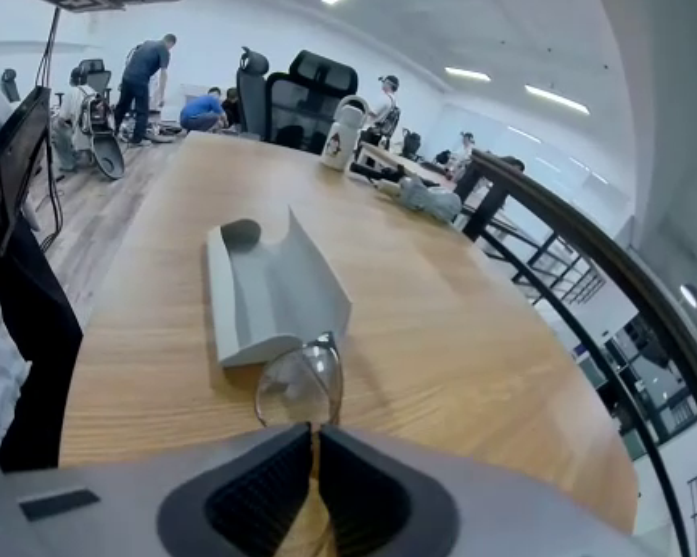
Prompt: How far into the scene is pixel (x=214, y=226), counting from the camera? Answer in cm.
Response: approximately 27.7 cm

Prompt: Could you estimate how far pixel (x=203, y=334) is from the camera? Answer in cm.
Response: approximately 16.4 cm

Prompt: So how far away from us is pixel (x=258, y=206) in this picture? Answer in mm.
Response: approximately 359 mm

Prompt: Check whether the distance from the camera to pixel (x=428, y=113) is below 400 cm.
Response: nope

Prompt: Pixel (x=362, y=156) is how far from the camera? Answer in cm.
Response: approximately 189.1 cm

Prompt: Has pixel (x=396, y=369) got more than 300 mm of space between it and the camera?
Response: nope

